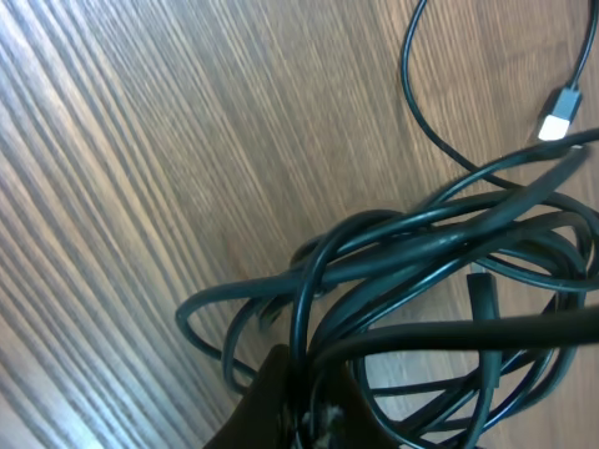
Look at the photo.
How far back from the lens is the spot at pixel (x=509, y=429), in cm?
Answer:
~30.4 cm
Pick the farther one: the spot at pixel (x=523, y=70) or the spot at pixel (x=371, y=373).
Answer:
The spot at pixel (x=371, y=373)
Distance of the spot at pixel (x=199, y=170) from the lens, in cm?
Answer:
~18.6 cm
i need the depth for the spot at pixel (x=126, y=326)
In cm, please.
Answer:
~20.1 cm
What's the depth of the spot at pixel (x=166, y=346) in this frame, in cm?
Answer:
~21.0 cm
